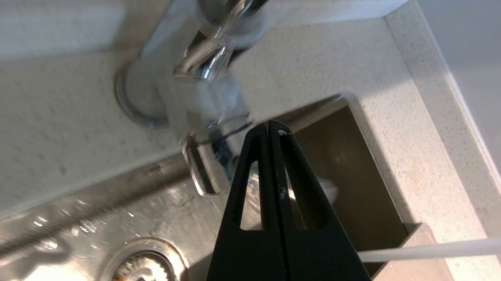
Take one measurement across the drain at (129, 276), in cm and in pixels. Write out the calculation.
Actual size ≈ 10.0 cm
Edges: (101, 276), (180, 276)
Apparent size = 180 - 101 = 79 px
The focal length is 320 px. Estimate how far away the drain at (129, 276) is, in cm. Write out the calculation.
Depth = focal length · actual size / apparent size = 320 · 10.0 / 79 = 40.5 cm
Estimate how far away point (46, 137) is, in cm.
19.3
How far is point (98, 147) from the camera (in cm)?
20.8
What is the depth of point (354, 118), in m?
0.389
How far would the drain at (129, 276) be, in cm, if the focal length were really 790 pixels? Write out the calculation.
Depth = focal length · actual size / apparent size = 790 · 10.0 / 79 = 100.0 cm
